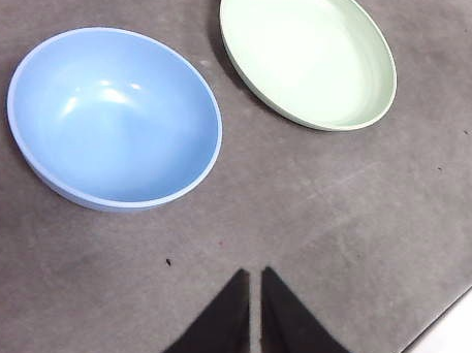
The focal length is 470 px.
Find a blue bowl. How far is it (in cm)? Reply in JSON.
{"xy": [115, 118], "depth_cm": 35.3}
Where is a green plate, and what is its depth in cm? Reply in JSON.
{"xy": [303, 44], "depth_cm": 49.1}
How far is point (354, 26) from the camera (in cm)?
52.5
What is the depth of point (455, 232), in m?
0.473
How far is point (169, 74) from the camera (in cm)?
35.7
